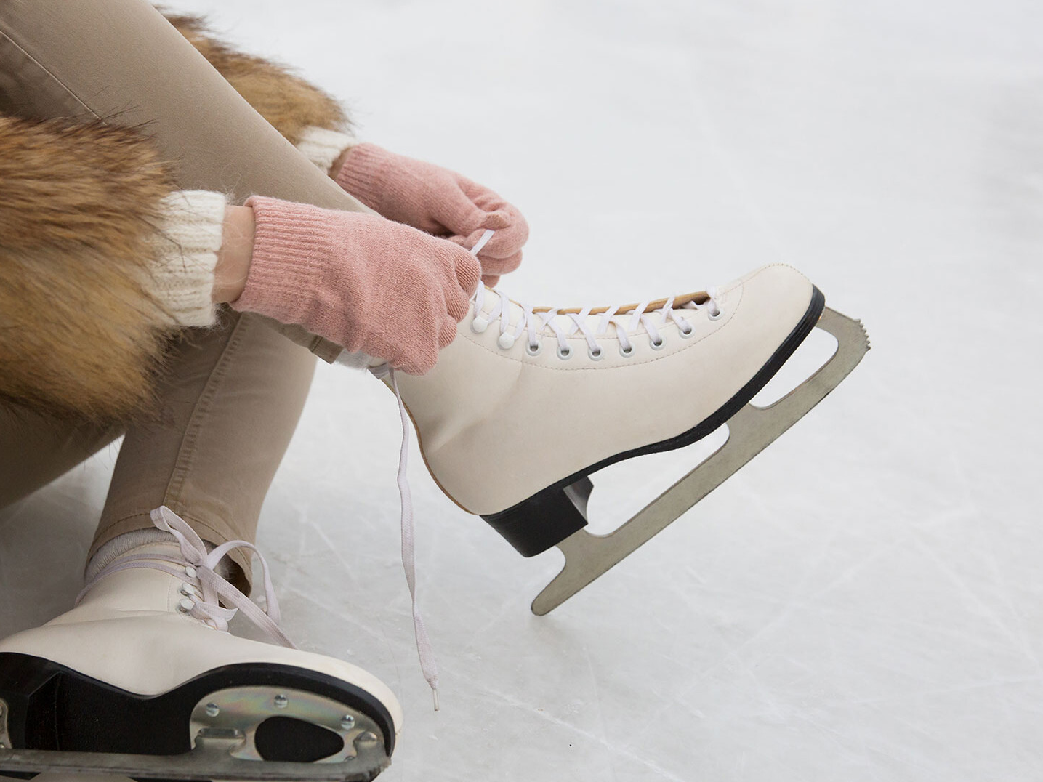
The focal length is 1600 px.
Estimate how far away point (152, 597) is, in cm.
91.0
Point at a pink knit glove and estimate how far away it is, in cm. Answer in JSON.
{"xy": [359, 280], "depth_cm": 85.4}
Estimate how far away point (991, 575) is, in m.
1.201
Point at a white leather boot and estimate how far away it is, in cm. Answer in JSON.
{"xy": [612, 402], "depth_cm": 101.8}
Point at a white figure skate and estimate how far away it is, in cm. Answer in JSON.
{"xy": [161, 687], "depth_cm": 83.4}
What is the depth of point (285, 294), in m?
0.843
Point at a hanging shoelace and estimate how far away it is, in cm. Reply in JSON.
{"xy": [407, 518], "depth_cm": 96.7}
